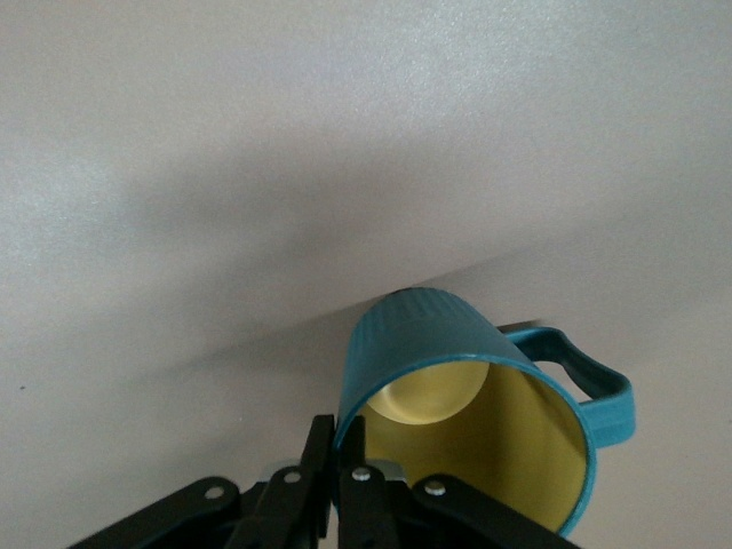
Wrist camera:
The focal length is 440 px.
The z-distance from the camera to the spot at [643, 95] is 18.5 centimetres.
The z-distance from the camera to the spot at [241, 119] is 19.1 centimetres.
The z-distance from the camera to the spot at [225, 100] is 18.8 centimetres.
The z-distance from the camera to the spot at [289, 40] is 18.0 centimetres.
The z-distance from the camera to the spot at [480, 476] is 18.0 centimetres.
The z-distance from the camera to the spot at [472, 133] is 19.1 centimetres.
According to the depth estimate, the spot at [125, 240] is 21.0 centimetres from the camera.
